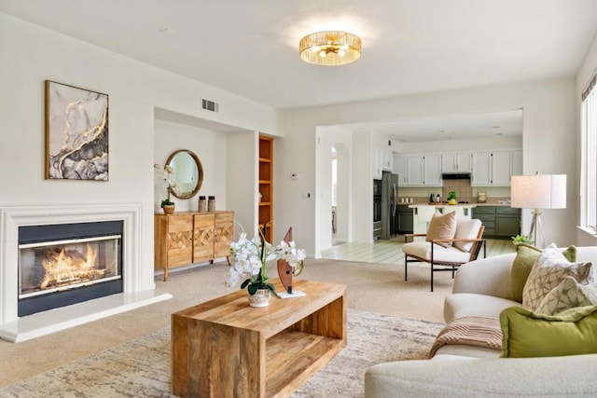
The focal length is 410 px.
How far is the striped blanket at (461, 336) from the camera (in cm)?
192.4
